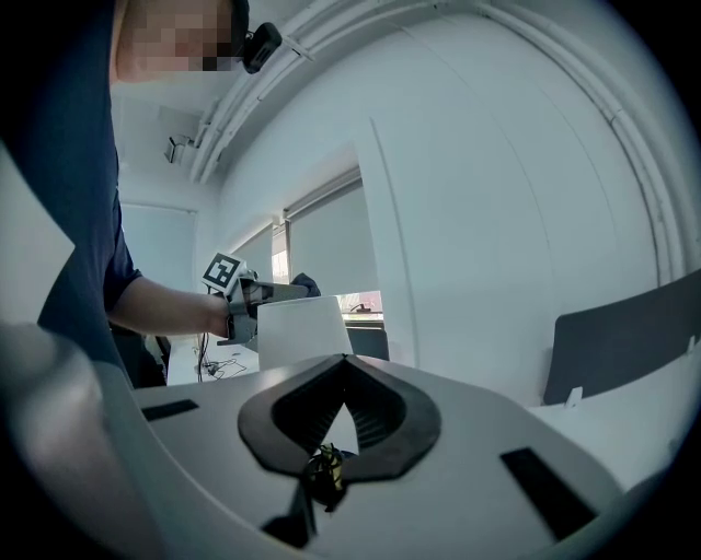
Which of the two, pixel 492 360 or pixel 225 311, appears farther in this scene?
pixel 492 360

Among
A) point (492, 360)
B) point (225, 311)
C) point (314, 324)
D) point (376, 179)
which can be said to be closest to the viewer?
point (314, 324)

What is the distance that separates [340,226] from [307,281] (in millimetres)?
629

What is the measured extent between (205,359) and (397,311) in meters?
1.162

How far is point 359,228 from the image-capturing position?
2.622 ft

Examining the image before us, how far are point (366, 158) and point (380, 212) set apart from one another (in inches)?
10.04

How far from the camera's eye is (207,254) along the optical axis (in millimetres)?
1715

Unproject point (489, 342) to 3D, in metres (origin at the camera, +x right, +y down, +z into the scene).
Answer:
(0.397, 0.190, 0.376)

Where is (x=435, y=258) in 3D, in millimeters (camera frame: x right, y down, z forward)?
(253, -55, 462)

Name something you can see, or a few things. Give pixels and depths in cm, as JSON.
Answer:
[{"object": "shade", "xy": [331, 238], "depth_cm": 90.5}]

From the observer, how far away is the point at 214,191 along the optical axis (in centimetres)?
177.7

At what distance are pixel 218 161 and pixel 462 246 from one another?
9.906ft

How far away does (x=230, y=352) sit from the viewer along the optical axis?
3.377ft

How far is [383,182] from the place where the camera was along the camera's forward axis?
54.2 centimetres

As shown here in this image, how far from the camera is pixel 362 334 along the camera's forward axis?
49.7 centimetres

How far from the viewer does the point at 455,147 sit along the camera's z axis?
0.401m

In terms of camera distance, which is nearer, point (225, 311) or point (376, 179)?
point (225, 311)

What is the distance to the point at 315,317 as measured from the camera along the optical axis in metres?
0.188
